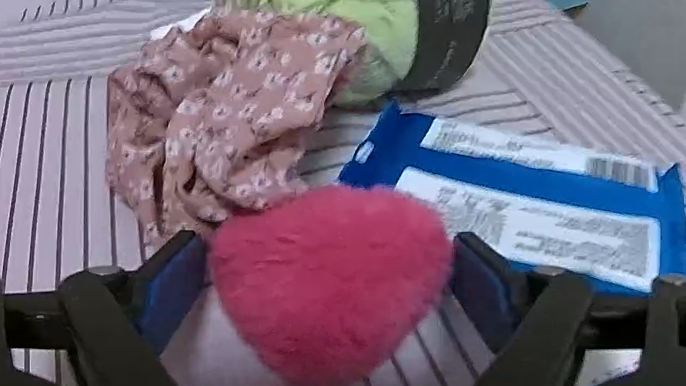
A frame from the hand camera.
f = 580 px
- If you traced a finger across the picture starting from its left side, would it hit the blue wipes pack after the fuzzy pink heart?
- Yes.
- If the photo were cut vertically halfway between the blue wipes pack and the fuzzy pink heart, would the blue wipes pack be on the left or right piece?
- Right.
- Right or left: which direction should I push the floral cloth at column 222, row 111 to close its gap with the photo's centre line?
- Right.
